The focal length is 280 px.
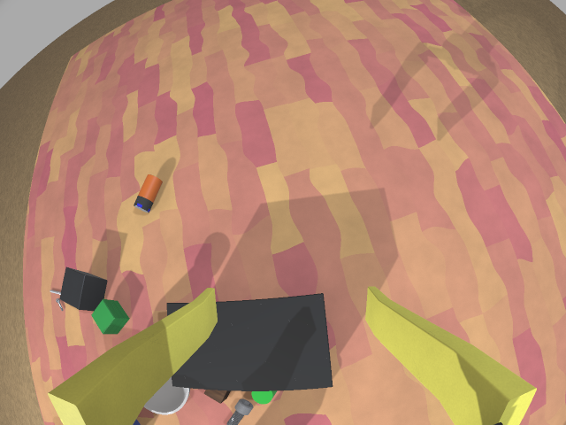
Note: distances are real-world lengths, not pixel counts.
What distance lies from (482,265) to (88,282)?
1.706 feet

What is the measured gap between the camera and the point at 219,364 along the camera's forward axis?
21.3 cm

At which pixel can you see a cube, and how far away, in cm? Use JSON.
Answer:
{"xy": [82, 289], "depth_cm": 30.0}

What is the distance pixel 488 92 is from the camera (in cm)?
36.6

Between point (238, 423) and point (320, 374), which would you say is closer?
point (320, 374)

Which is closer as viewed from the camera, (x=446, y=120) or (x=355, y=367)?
(x=355, y=367)

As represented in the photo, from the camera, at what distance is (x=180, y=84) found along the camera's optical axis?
0.464 metres

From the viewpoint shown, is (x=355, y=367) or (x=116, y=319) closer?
(x=355, y=367)

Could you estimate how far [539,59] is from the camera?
4.375ft

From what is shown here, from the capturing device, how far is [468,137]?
34.3cm

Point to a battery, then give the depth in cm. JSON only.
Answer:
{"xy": [148, 193], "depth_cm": 36.2}

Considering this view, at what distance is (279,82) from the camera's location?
42.4 centimetres

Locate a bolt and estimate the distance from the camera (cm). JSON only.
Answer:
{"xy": [240, 412], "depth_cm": 25.3}

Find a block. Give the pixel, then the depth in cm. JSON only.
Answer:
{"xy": [110, 317], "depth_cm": 29.6}

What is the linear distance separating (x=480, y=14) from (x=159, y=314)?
294.9 centimetres

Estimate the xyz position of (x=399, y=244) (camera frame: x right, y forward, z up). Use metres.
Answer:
(0.138, 0.310, -0.039)

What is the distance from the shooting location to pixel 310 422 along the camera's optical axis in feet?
0.834

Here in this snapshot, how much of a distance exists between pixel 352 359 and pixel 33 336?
21.93 inches

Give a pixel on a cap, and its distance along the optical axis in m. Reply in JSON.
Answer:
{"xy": [263, 397], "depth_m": 0.247}

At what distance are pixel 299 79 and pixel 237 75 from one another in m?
0.112

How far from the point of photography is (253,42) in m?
0.477

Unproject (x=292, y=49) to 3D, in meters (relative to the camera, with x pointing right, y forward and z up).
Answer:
(0.015, 0.453, 0.300)

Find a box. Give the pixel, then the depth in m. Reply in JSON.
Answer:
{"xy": [262, 347], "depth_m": 0.214}
